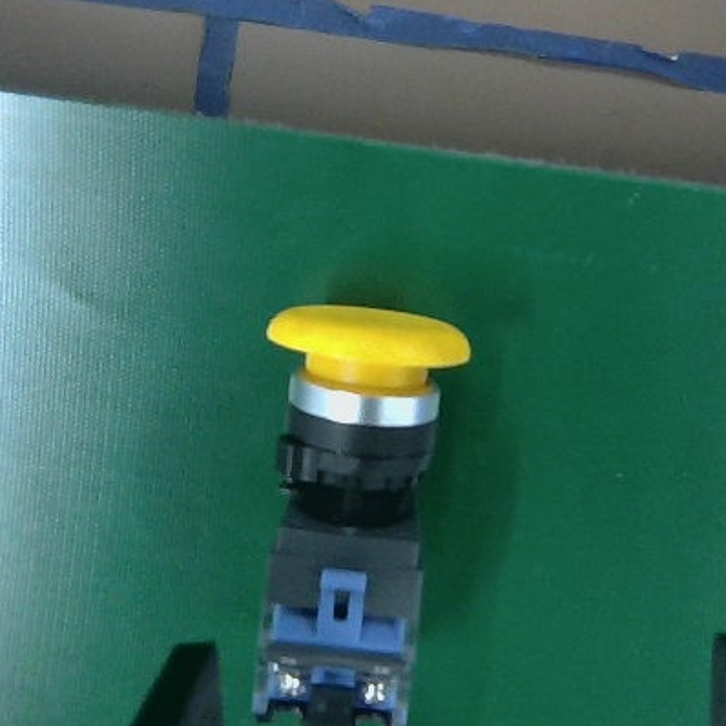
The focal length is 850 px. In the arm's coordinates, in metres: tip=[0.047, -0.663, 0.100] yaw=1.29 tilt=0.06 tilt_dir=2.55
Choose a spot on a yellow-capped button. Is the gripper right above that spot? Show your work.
Yellow-capped button: at (354, 518)
Going straight down, the gripper lands at: (449, 607)
Offset right in the image: about -0.020 m
Offset up in the image: about 0.026 m
Image right, in the arm's axes = (cos(yaw), sin(yaw)) = (cos(1.29), sin(1.29)) = (0.277, 0.961)
Image up, in the arm's axes = (-sin(yaw), cos(yaw)) = (-0.961, 0.277)
Move = offset right * image right + offset up * image up = -0.020 * (0.277, 0.961) + 0.026 * (-0.961, 0.277) = (-0.031, -0.012) m
Target = tip + move = (0.047, -0.663) + (-0.031, -0.012) = (0.016, -0.675) m
Distance to move = sqrt((-0.031)^2 + (-0.012)^2) = 0.033 m
Lined up (within 0.02 m)? 0.033 >= 0.02, so no
